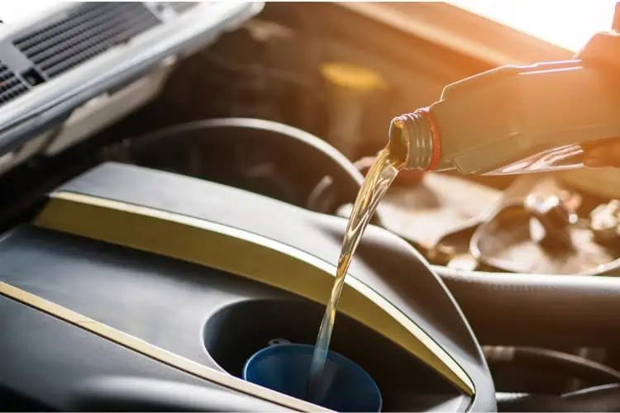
Need depth of the bottle neck from the camera. Use a full sentence.
By my estimate, the bottle neck is 0.710 m from the camera.
Work out how far the yellow trim line near 243,264 is from the camera's viewpoint. Use a full sentence.
The yellow trim line near 243,264 has a depth from the camera of 0.855 m.
Estimate depth: the spot at pixel 197,337. Use a full sentence.
The spot at pixel 197,337 appears at a camera distance of 0.795 m.
Let me know the depth of the spot at pixel 511,319. Use a full sentence.
From where the picture was taken, the spot at pixel 511,319 is about 0.879 m away.
Taking depth into account, what's the distance between the bottle neck near 414,140 and the yellow trim line near 243,264? Use a full sentence.
The bottle neck near 414,140 and the yellow trim line near 243,264 are 0.201 m apart.
Give me the depth of the spot at pixel 571,40. Use a full sentence.
In this image, the depth of the spot at pixel 571,40 is roughly 1.205 m.
